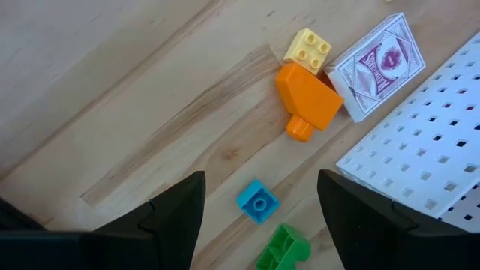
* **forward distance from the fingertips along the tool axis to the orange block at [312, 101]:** 12.9 cm
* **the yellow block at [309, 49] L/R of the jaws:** right
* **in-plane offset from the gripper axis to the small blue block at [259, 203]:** right: 0.7 cm and down: 9.7 cm
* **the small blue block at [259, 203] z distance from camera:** 25.4 cm
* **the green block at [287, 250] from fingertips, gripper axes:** right: 3.9 cm, down: 15.0 cm and forward: 10.9 cm
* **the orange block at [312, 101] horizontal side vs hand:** right
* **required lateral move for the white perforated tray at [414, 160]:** right
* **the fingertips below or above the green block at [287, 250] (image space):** above
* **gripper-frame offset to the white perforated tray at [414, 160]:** right: 14.1 cm, down: 3.7 cm and forward: 9.6 cm
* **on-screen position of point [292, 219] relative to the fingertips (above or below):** below
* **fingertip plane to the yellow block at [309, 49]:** 14.6 cm
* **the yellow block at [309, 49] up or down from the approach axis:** up
